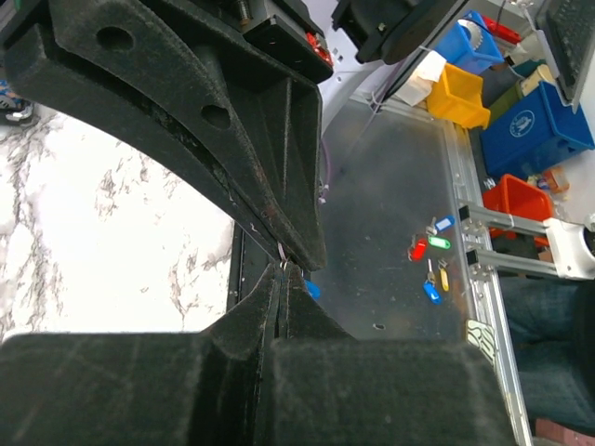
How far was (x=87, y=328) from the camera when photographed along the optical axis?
490 mm

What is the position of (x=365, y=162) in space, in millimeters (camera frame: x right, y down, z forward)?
(145, -144, 803)

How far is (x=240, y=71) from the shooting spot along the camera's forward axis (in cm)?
12.5

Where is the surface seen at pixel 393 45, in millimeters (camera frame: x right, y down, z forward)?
(94, -182, 361)

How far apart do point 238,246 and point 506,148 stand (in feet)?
6.893

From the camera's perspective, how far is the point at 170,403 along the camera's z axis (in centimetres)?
3.3

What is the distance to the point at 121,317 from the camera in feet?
1.673

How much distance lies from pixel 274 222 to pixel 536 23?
24.26 inches

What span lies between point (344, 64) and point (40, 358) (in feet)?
1.389

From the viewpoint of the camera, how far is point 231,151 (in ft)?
0.392

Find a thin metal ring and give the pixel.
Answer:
[282, 266]

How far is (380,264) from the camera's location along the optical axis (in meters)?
0.717

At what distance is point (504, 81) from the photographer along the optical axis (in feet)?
7.714

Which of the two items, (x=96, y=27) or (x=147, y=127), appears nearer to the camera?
(x=96, y=27)

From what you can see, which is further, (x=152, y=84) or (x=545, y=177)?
(x=545, y=177)

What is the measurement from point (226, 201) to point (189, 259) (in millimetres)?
471

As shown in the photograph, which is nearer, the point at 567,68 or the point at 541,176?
the point at 567,68

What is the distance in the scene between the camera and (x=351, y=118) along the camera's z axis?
0.835 metres
